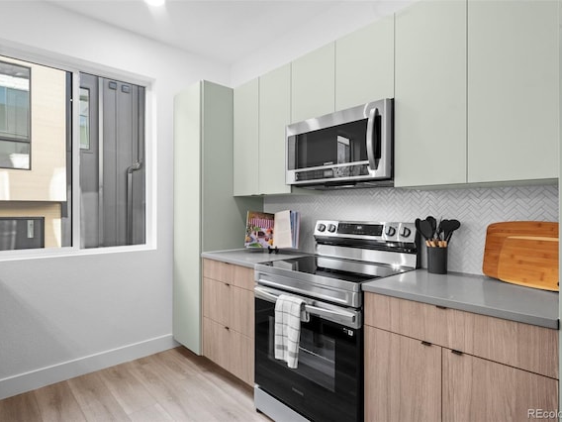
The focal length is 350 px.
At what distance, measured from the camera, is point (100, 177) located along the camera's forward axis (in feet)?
9.47

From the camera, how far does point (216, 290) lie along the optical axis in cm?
261

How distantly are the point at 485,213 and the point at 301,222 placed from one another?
133 cm

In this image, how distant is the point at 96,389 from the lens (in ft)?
7.92

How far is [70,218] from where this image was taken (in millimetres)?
2738

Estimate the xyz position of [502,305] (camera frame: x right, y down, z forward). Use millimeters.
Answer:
(783, 335, 1270)

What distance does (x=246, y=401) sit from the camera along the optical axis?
7.51 feet

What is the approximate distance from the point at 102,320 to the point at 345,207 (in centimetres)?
206

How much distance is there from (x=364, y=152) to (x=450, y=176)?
47 cm

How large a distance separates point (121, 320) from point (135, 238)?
68 centimetres

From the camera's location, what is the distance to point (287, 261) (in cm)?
229

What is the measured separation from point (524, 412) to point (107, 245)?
286 cm

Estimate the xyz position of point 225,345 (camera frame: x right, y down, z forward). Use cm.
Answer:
(-40, 95, 252)

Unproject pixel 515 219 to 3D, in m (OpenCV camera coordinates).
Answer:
(1.14, 0.04, 1.74)

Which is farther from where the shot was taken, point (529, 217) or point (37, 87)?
point (37, 87)

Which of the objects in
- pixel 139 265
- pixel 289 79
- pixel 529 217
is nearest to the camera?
pixel 529 217

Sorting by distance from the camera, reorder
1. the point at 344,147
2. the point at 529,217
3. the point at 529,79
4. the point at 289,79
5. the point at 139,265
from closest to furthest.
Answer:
the point at 529,79 → the point at 529,217 → the point at 344,147 → the point at 289,79 → the point at 139,265

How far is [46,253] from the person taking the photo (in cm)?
260

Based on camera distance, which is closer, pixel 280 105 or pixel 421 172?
pixel 421 172

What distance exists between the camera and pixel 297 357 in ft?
6.08

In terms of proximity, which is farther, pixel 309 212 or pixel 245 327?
pixel 309 212

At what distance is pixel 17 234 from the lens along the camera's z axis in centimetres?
249

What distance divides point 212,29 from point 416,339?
8.74ft
